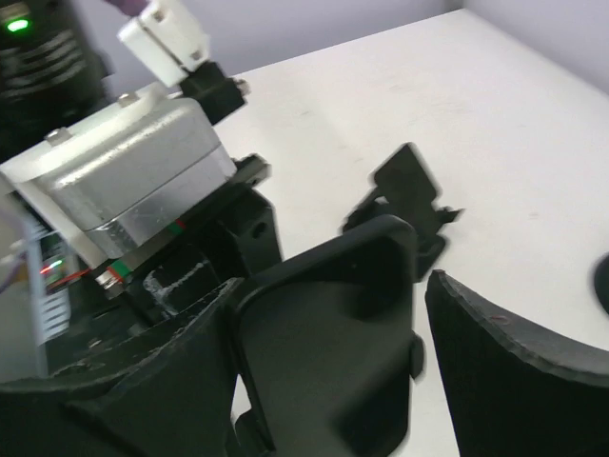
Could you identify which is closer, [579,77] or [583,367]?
[583,367]

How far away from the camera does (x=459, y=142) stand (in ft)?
1.909

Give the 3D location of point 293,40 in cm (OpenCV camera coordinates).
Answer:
(-1.9, -35.3, 77.6)

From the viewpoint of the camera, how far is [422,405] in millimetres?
362

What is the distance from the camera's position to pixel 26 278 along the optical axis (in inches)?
19.02

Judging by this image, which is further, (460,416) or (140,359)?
(460,416)

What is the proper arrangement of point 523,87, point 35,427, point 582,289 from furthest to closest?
1. point 523,87
2. point 582,289
3. point 35,427

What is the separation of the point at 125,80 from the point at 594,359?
78.6cm

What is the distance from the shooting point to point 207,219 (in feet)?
0.533

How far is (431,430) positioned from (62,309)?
15.37 inches

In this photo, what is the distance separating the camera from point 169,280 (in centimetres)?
15.2

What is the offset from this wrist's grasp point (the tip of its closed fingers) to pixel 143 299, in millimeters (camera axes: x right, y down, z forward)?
(-75, 9, 19)

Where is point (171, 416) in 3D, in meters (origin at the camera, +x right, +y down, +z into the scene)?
(-0.025, 0.036, 0.079)

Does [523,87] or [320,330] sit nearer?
[320,330]

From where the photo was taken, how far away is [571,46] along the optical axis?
675 millimetres

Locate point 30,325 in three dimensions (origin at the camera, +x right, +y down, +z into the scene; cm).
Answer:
(-28.1, 10.0, 44.6)

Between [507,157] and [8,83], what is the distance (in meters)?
0.563

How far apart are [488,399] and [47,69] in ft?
0.598

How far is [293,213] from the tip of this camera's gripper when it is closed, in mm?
369

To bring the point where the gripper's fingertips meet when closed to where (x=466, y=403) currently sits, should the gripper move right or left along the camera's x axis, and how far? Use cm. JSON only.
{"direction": "right", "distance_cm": 3.5}

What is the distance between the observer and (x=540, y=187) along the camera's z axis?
518 millimetres

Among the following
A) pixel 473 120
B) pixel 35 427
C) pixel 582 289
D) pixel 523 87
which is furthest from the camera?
pixel 523 87

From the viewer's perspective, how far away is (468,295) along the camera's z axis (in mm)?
118

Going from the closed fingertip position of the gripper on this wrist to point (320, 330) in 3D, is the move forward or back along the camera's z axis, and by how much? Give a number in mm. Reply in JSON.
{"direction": "back", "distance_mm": 32}

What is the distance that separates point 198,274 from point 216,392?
5.5cm

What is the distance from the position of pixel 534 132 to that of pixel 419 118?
6.78 inches

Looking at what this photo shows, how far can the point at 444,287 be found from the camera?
13.2 cm
